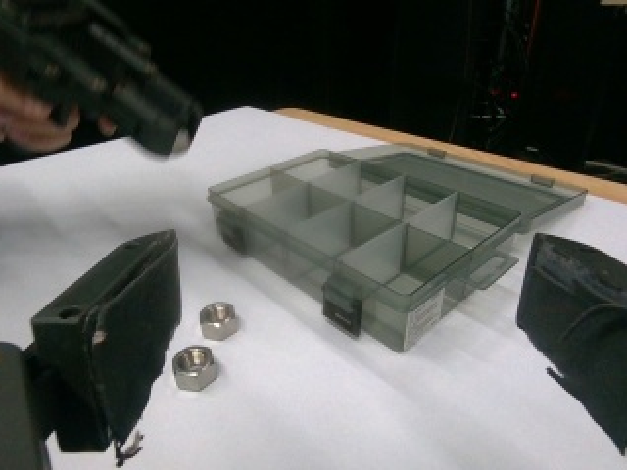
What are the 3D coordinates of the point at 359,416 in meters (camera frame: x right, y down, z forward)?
(0.022, 0.086, 0.202)

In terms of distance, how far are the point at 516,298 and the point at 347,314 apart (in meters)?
0.114

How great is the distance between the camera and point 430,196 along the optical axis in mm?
338

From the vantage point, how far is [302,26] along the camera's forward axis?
140.5 cm

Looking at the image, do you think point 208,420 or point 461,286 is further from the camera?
point 461,286

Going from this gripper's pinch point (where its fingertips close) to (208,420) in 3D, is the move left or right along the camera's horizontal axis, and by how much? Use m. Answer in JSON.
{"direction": "left", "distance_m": 0.057}

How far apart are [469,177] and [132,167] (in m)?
0.379

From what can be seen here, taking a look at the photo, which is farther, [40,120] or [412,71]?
[412,71]

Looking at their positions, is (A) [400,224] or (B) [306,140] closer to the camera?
(A) [400,224]

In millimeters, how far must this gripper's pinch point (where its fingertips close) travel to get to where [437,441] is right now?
125

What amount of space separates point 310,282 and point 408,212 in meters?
0.125

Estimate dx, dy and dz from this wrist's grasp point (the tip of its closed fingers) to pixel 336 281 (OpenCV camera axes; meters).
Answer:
(0.006, 0.020, 0.130)

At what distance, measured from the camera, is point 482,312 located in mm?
261

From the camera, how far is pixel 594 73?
53.39 inches

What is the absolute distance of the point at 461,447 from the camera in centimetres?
18.7

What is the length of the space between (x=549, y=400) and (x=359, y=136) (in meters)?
0.420

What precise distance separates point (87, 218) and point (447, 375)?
339mm

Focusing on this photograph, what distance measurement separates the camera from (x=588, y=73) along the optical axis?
1368 millimetres

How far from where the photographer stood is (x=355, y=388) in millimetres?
216

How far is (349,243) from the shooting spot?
1.048 feet

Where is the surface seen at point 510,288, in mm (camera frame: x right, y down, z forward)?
(129, 35, 280)

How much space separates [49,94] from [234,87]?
111.0cm

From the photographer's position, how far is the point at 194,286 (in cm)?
29.5

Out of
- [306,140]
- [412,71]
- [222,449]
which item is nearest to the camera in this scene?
[222,449]

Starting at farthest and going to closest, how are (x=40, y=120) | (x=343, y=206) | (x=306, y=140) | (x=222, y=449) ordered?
1. (x=306, y=140)
2. (x=343, y=206)
3. (x=40, y=120)
4. (x=222, y=449)

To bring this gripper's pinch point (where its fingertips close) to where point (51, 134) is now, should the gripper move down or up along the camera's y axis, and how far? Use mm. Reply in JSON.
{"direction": "up", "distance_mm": 70}

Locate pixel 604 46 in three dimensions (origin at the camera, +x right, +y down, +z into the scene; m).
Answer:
(0.894, -0.582, 1.313)
